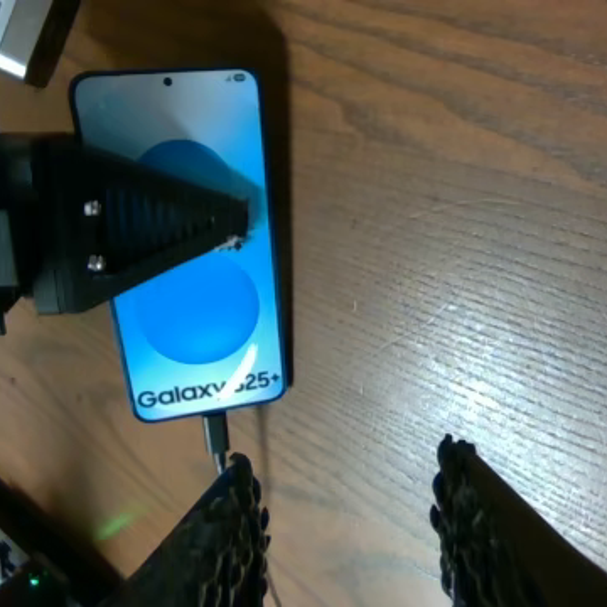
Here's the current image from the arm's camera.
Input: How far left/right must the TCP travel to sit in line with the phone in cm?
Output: left by 6.5
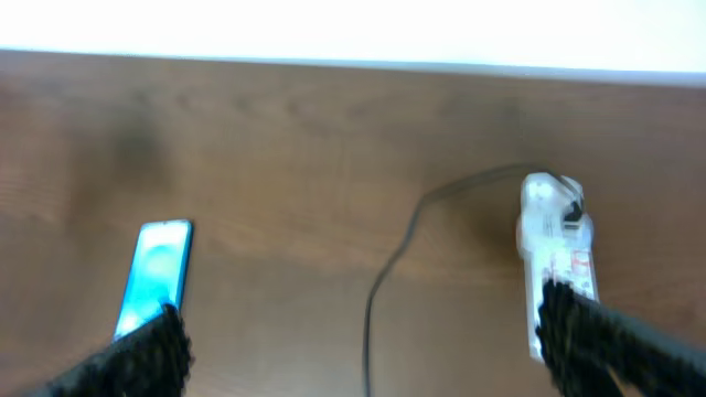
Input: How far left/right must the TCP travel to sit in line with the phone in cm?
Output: left by 25.2
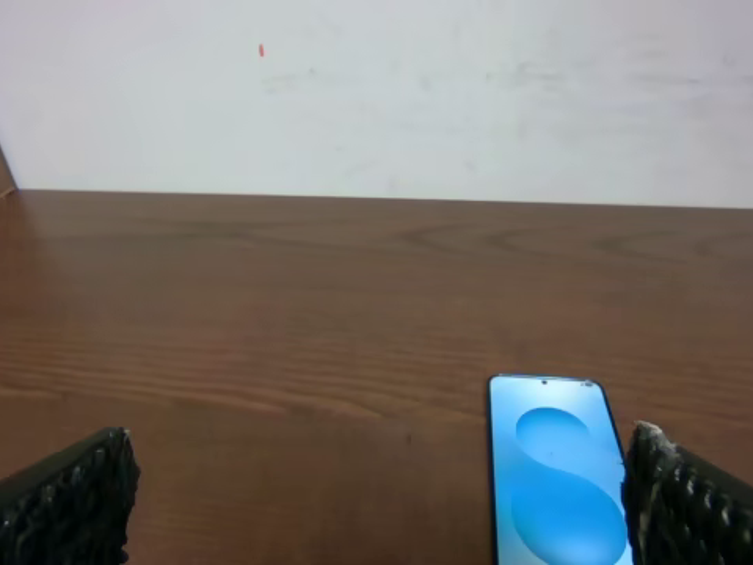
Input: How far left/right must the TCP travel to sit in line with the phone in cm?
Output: right by 9.5
